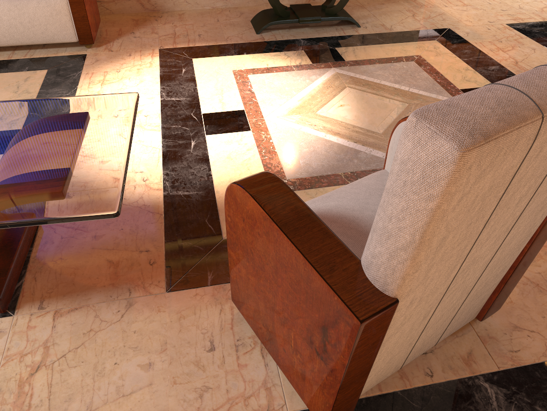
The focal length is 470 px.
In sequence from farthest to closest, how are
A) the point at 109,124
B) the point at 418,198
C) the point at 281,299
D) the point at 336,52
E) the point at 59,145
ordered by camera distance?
1. the point at 336,52
2. the point at 109,124
3. the point at 59,145
4. the point at 281,299
5. the point at 418,198

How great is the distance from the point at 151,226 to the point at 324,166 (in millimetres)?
859

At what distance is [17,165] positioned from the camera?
1427 mm

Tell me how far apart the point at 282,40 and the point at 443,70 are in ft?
3.93

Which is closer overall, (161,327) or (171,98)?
(161,327)

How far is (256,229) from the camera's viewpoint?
1.18 meters

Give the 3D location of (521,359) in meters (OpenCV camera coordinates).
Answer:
(0.77, 0.53, 1.46)

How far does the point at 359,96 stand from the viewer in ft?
9.38

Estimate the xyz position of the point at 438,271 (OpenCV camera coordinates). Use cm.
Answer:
(33, 17, 96)

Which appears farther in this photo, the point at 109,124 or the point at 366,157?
the point at 366,157

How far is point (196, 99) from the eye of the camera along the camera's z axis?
2.82 meters

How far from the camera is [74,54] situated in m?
3.35

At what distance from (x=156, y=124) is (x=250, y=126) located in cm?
52

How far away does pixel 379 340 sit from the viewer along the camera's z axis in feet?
3.32

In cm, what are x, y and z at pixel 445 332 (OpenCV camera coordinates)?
(50, 43, 139)

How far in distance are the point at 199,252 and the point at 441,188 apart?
1.25m

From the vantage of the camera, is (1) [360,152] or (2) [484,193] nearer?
(2) [484,193]

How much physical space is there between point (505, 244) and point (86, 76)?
109 inches

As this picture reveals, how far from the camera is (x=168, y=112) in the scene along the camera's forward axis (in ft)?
8.84

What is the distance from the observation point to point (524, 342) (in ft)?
4.96

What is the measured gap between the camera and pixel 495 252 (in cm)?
112

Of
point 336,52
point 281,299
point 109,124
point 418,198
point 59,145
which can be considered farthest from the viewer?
point 336,52

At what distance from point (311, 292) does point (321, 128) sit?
1.63 m
